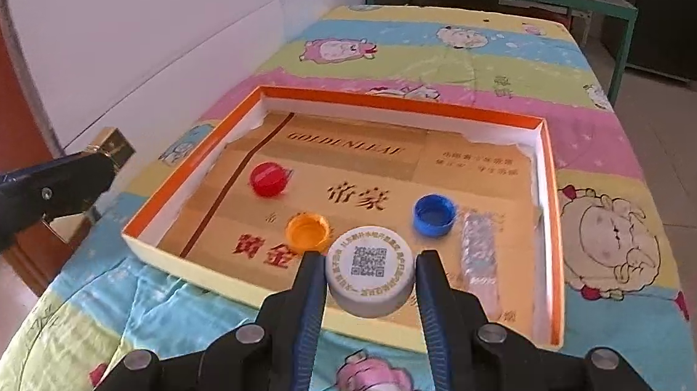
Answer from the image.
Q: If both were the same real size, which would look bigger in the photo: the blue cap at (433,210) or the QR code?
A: the QR code
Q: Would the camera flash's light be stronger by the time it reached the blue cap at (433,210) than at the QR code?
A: no
